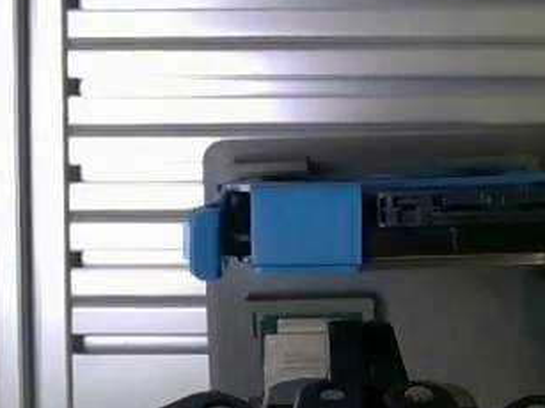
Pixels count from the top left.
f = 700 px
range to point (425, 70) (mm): 310
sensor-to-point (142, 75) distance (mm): 318
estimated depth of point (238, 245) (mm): 167
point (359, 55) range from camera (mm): 311
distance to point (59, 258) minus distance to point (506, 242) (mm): 163
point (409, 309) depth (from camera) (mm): 317
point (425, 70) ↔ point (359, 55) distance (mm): 30
